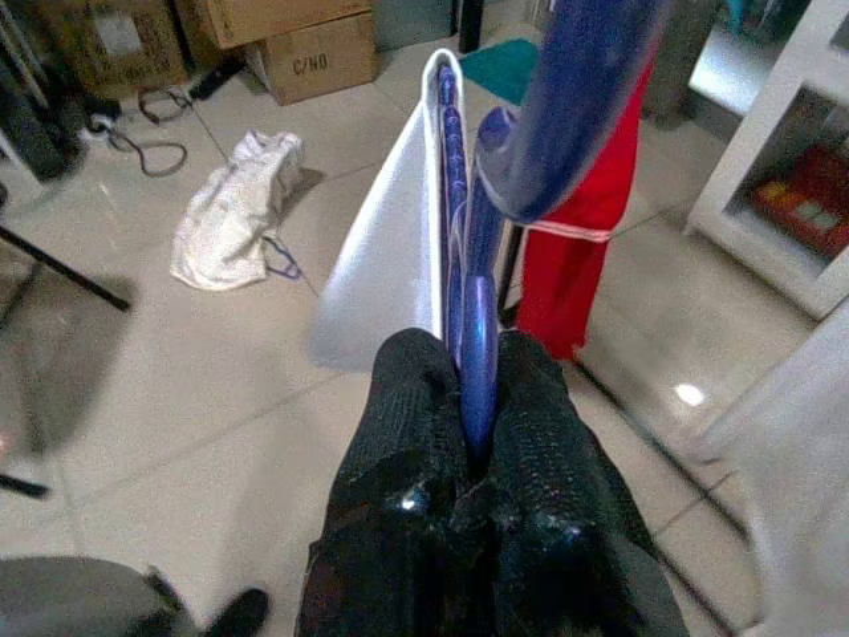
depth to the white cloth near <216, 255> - 120 cm
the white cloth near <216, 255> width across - 22 cm
